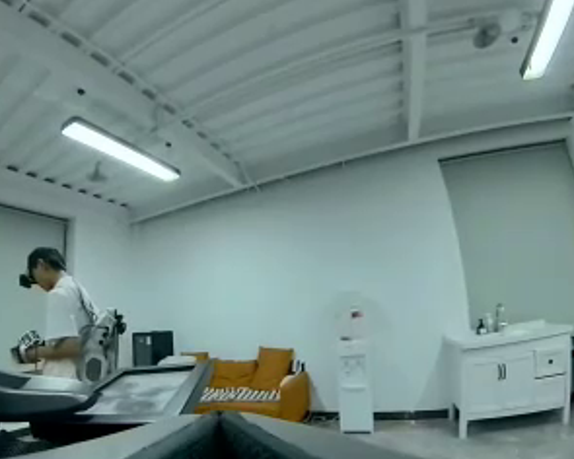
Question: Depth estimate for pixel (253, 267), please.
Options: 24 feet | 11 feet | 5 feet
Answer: 11 feet

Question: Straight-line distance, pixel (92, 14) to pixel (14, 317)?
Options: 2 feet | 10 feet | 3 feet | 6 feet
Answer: 10 feet

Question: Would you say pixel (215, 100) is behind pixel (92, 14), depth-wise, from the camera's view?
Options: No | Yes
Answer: Yes

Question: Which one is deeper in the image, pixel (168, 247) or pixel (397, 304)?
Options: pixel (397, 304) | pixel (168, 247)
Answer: pixel (168, 247)

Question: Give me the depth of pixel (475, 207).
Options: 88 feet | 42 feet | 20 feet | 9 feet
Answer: 9 feet

